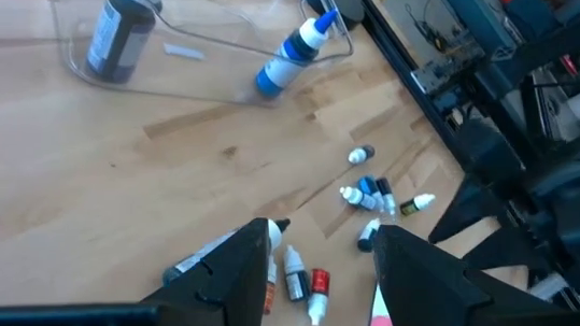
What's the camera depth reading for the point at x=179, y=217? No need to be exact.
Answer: 29 cm
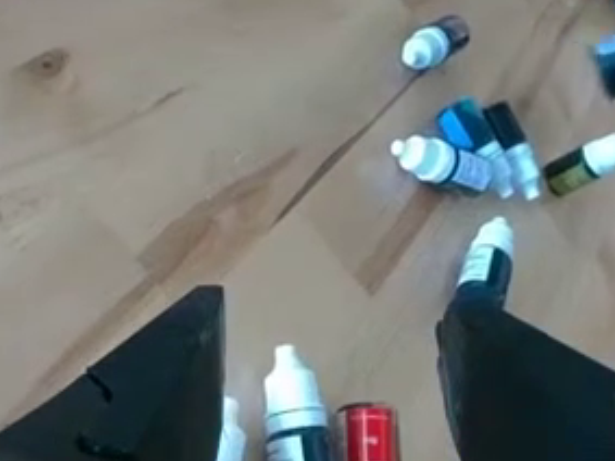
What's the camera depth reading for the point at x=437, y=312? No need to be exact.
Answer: 31 cm
